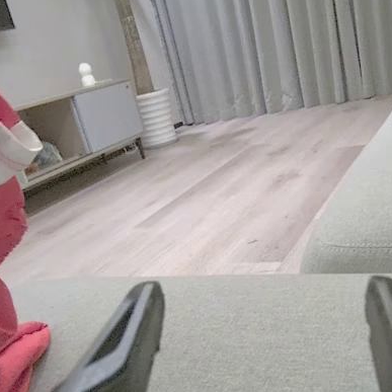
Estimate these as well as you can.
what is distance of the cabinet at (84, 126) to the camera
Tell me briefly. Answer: Maybe 9.2 ft.
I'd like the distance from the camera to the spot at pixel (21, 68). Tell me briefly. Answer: Approximately 9.7 ft.
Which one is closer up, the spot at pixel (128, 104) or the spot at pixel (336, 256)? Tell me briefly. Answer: Should be the spot at pixel (336, 256).
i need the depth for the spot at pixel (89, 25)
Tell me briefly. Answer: Roughly 11.2 ft.
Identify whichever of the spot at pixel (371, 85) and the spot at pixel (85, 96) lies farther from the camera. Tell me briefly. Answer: I'd go with the spot at pixel (371, 85).
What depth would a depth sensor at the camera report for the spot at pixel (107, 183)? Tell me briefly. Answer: The depth is 9.3 ft.
